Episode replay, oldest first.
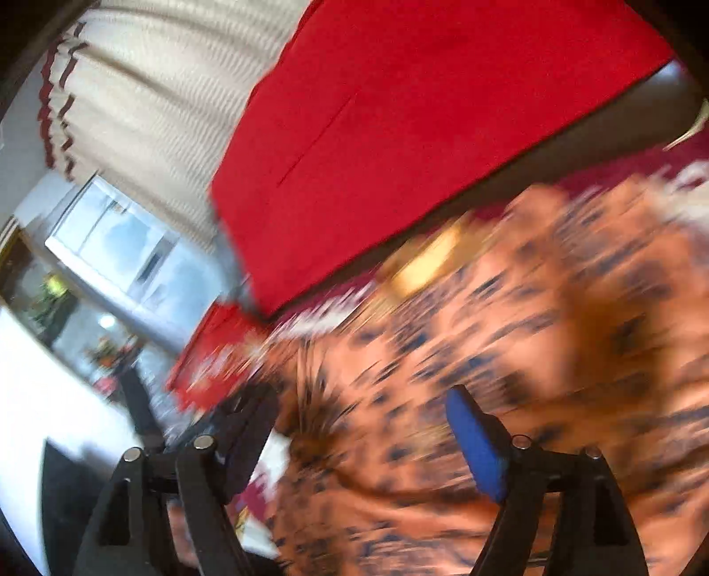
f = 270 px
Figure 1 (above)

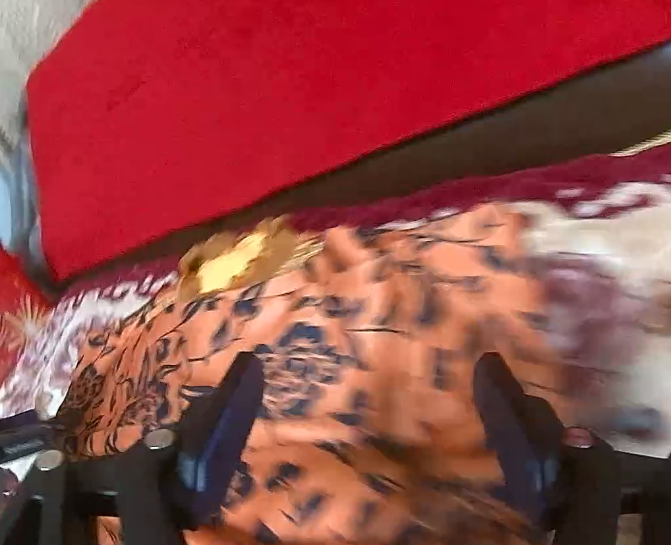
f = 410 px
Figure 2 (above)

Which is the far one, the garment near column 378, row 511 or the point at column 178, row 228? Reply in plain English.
It's the point at column 178, row 228.
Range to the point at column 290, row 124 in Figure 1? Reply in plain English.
Its depth is about 0.519 m.
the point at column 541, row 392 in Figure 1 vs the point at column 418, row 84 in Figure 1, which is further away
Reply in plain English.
I'd go with the point at column 418, row 84 in Figure 1.
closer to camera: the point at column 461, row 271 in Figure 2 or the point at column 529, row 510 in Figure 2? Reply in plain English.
I'd say the point at column 529, row 510 in Figure 2.
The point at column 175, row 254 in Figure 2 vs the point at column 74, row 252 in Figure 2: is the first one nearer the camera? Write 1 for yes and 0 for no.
1
